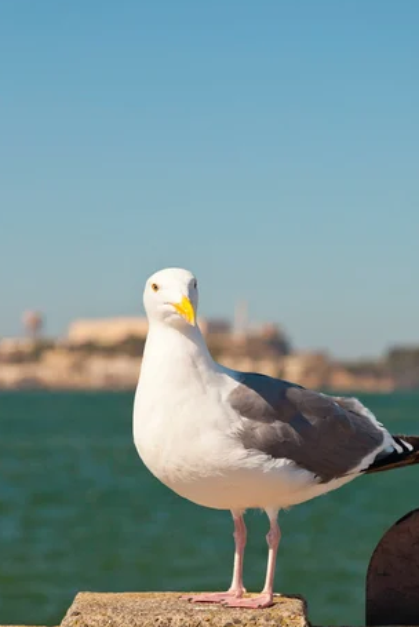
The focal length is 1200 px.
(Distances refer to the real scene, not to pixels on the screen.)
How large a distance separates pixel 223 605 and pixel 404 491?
37.3 meters

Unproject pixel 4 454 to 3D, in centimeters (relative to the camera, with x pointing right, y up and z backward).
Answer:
(-983, -676, -5767)

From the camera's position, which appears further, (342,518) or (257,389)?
(342,518)

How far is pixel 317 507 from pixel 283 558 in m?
10.9

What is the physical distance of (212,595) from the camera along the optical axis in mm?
4222

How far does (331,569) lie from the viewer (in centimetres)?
2311

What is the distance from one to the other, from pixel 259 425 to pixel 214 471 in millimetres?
265

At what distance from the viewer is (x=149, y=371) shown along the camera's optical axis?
4.29 meters

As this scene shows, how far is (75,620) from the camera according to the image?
3590 mm

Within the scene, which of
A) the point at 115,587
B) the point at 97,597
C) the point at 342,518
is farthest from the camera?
the point at 342,518

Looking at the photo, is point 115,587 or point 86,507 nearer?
point 115,587

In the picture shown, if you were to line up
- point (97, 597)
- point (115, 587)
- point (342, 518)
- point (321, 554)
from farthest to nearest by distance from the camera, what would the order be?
1. point (342, 518)
2. point (321, 554)
3. point (115, 587)
4. point (97, 597)

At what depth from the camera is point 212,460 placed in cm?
413

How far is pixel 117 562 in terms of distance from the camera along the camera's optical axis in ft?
80.2

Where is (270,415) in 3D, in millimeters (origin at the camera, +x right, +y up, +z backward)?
(225, -374, -4385)

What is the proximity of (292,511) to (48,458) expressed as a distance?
22.3m

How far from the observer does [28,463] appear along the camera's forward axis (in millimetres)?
51935

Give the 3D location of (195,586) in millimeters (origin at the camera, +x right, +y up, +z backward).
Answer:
(-254, -4785, -20954)

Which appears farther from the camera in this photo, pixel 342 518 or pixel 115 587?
pixel 342 518

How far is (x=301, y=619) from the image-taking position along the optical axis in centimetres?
370

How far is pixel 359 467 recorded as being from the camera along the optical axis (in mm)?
4611

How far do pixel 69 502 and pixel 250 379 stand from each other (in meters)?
33.0

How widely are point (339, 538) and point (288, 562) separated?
14.6ft
